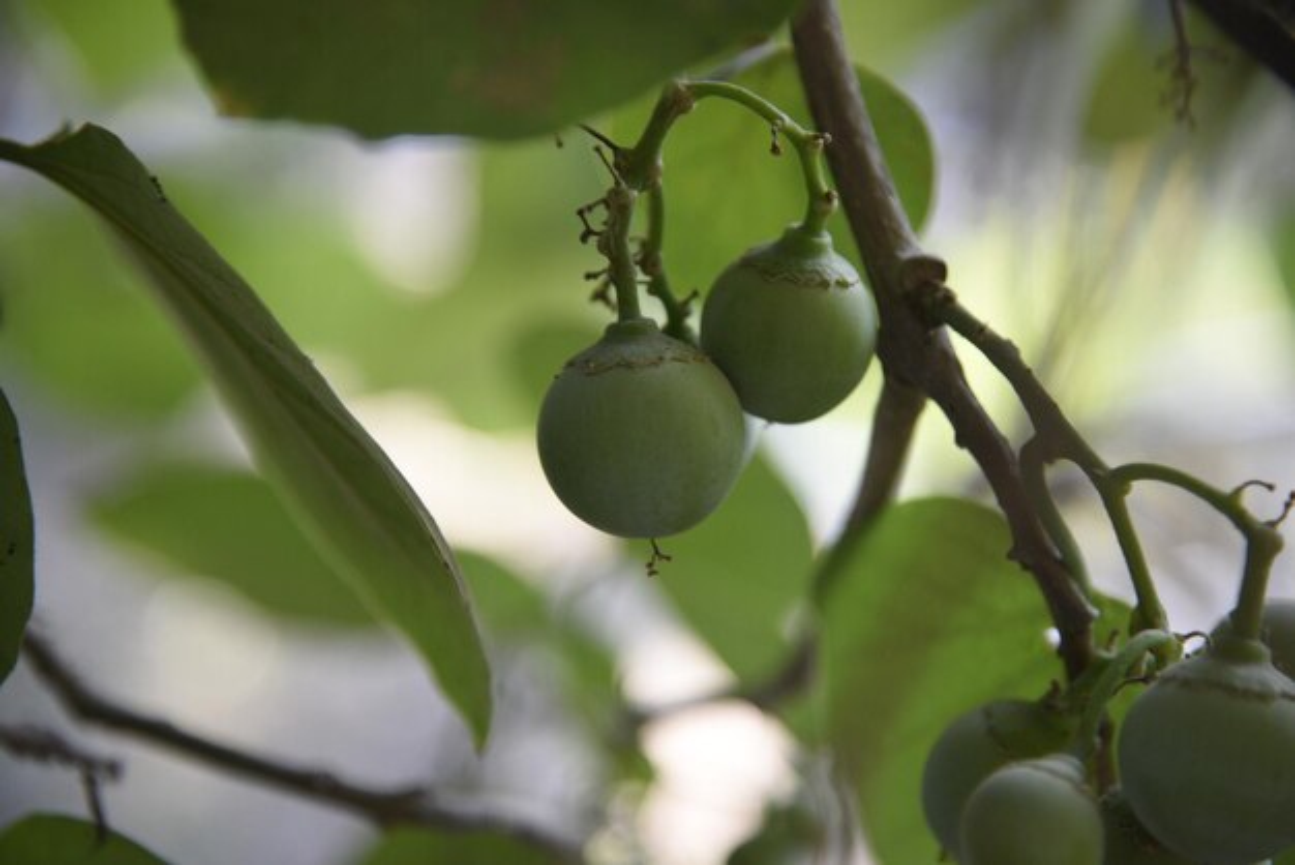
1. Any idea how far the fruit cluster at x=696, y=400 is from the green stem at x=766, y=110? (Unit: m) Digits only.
0.02
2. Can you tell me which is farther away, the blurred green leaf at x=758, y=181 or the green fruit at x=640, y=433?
blurred green leaf
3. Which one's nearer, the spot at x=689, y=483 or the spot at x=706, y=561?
spot at x=689, y=483
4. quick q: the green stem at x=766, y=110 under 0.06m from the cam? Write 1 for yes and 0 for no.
0
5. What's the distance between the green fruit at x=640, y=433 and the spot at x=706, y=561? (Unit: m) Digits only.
0.10
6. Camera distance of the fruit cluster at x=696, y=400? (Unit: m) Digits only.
0.15
